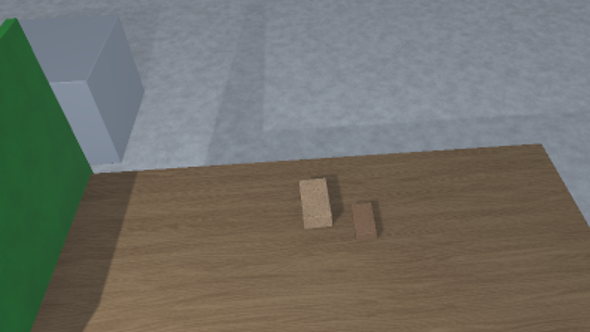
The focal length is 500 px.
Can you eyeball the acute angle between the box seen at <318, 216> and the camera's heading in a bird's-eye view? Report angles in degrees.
0

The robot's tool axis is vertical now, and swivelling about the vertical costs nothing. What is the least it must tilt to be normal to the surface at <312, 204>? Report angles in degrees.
0

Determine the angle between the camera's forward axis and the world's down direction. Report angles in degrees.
47

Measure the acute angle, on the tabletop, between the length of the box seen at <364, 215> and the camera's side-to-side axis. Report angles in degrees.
88

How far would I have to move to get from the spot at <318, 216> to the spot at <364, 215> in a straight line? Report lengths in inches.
4.2

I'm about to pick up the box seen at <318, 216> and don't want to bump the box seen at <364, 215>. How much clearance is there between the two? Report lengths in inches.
1.9

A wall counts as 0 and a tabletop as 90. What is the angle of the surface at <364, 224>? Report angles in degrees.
89

